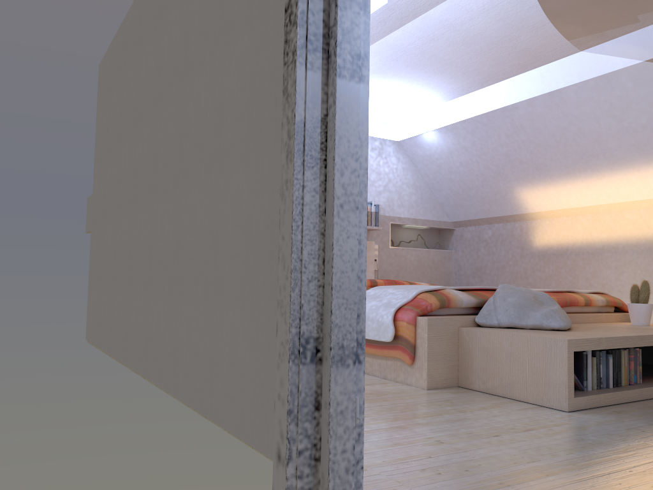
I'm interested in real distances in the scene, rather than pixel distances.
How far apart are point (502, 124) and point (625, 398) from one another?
3457 millimetres

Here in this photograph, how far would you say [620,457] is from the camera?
5.76 ft

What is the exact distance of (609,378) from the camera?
265 cm

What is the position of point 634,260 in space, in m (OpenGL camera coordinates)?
(2.78, -0.14, -5.10)

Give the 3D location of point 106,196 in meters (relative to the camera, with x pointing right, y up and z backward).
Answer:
(-1.67, 0.37, -4.31)

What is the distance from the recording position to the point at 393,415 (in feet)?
7.43

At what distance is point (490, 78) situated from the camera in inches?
200

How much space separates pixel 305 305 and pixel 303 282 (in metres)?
0.05

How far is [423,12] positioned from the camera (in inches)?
152

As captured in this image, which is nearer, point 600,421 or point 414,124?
point 600,421

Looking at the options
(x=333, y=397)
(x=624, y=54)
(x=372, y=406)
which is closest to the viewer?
(x=333, y=397)

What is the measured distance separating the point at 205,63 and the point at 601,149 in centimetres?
384

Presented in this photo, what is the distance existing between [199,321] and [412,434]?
0.96 metres

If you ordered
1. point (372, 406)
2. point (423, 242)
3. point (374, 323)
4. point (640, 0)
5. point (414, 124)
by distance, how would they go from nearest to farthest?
1. point (372, 406)
2. point (374, 323)
3. point (640, 0)
4. point (414, 124)
5. point (423, 242)

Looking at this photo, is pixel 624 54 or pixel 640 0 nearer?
pixel 640 0

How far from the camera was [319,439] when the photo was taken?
129 centimetres

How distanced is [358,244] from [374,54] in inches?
143

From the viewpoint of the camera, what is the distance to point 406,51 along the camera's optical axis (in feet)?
14.8

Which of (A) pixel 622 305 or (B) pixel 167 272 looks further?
(A) pixel 622 305

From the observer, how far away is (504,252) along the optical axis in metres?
6.39

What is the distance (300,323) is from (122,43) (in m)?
3.53

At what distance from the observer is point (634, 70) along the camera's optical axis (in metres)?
4.28

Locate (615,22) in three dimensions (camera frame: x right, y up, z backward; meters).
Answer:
(2.03, 1.56, -3.97)
